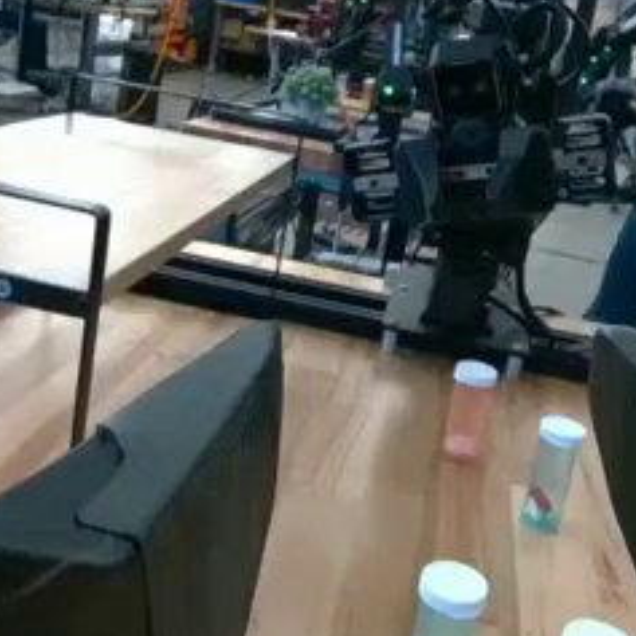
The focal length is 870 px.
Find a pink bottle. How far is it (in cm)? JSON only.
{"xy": [470, 379], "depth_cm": 55.2}
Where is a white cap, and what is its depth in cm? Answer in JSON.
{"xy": [454, 586], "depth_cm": 33.4}
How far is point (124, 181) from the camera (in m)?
0.527
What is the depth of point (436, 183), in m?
0.584
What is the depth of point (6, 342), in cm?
61.6
